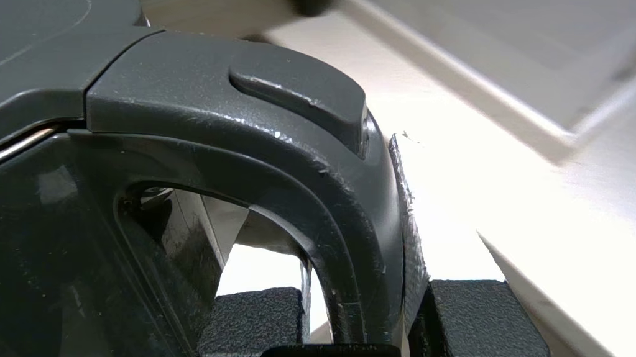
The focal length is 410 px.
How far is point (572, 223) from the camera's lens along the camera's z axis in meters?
0.513

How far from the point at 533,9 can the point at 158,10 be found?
590 millimetres

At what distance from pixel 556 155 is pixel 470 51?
195 mm

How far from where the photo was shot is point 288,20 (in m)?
0.777

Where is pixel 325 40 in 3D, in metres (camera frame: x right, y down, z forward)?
(0.014, -0.253, 0.742)

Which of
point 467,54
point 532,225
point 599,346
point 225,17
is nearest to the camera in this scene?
point 599,346

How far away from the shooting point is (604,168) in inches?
22.68

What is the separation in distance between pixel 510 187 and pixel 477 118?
0.134 meters

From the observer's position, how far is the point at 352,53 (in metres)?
0.723

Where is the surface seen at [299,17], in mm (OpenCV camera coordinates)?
(-36, -312, 780)

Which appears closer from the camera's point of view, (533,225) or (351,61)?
(533,225)

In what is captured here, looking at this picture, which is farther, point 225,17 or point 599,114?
point 225,17

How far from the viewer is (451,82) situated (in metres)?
0.649

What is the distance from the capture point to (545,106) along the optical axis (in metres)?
0.555

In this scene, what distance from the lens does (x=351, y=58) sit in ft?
2.339

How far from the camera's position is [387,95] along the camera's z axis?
65.2 centimetres

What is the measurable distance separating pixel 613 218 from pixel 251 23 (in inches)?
25.68
